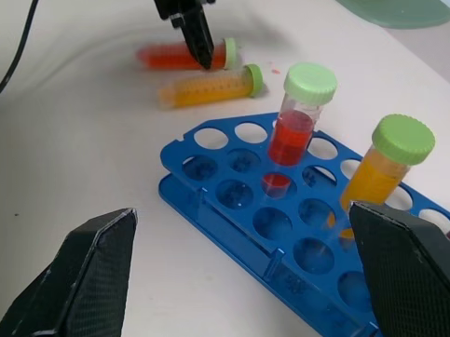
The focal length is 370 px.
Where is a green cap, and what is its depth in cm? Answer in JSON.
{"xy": [402, 138], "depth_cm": 21.4}
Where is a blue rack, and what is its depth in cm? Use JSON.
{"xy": [280, 237], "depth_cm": 25.6}
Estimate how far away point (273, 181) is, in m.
0.29
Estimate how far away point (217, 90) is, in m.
0.39
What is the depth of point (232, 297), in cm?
26.3
